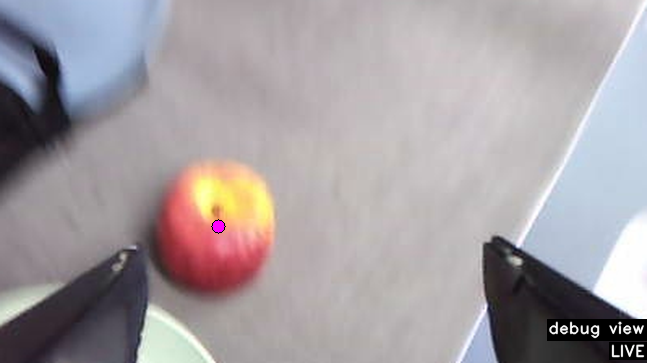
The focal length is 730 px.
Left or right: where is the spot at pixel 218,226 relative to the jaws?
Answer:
Left
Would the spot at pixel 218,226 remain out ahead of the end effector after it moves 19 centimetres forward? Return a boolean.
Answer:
True
